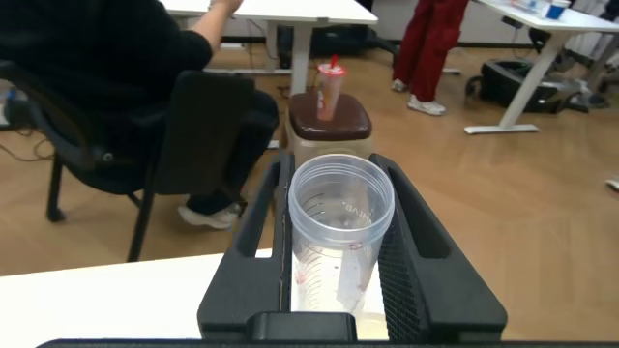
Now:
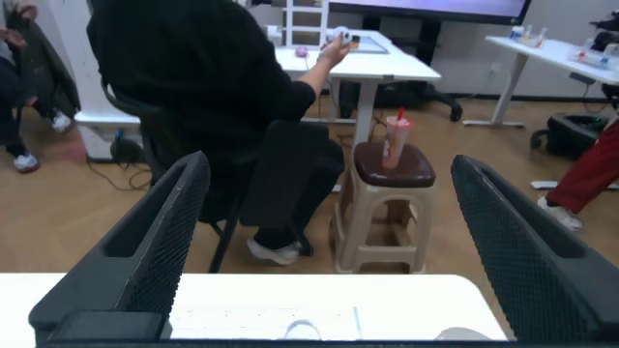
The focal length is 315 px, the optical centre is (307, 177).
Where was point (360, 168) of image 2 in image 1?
[294, 122]
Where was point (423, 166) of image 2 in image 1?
[360, 117]
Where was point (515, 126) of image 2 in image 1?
[452, 72]
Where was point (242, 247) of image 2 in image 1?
[172, 216]
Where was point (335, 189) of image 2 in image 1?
[271, 146]
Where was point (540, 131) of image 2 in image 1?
[474, 78]
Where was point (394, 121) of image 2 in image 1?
[327, 69]
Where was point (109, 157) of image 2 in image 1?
[5, 122]
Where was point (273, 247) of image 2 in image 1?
[207, 213]
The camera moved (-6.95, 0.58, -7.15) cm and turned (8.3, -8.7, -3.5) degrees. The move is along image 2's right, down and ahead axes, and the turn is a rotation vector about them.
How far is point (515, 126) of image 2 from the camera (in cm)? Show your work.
Same point in image 1: (452, 72)
Lens distortion: small
Corrected for the turn = (452, 72) rotated by (-8.3, 8.7, 3.5) degrees = (513, 125)
Shift in x = 513 − 515 = -2 px, too small to triangulate
Depth ≈ 273.1 cm
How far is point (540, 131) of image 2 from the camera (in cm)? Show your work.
Same point in image 1: (474, 78)
Lens distortion: small
Corrected for the turn = (474, 78) rotated by (-8.3, 8.7, 3.5) degrees = (539, 131)
Shift in x = 539 − 540 = -1 px, too small to triangulate
Depth ≈ 250.3 cm
